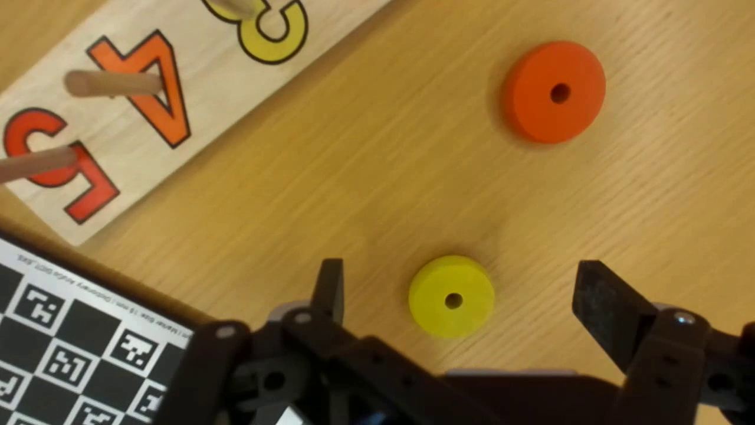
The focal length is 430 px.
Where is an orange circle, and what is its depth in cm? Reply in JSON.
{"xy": [554, 92], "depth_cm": 16.4}
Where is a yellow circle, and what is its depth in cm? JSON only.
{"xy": [452, 319], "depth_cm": 18.5}
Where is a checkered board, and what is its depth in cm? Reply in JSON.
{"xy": [59, 354], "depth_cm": 17.9}
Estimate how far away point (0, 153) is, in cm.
15.2
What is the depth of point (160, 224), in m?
0.175
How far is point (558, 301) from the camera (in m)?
0.199
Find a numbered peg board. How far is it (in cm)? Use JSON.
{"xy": [200, 88], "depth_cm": 14.9}
